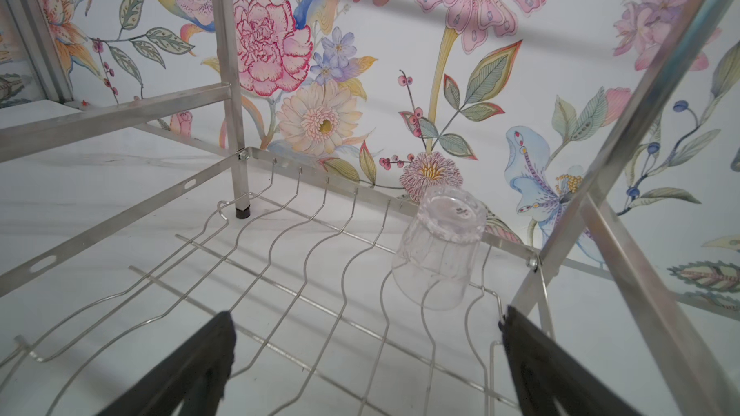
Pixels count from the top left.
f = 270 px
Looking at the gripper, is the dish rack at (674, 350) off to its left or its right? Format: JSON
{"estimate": "right"}

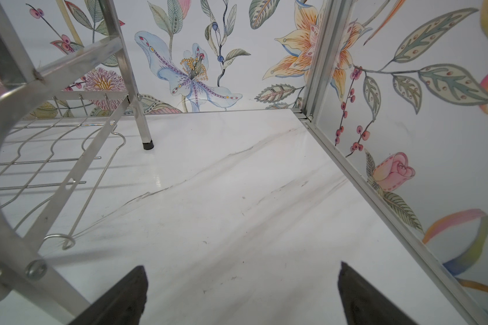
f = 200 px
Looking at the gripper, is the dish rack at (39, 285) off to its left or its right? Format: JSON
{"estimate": "left"}

